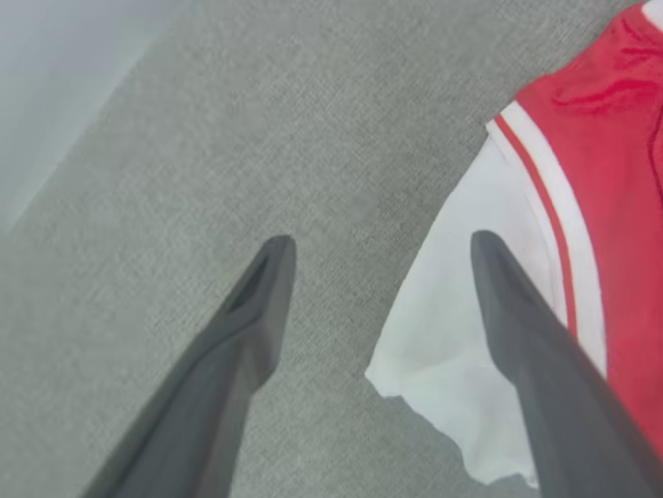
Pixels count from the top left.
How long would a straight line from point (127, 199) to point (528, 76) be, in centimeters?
Around 21.6 centimeters, point to point.
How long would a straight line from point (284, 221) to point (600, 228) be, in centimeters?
Around 14.1 centimeters, point to point.
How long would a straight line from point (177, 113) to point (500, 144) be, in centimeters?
Around 17.3 centimeters, point to point.
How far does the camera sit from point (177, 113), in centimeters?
Point (177, 113) sits about 25.1 centimeters away.
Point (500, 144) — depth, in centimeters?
Point (500, 144) sits about 17.7 centimeters away.
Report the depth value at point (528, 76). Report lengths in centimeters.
18.4 centimeters from the camera.
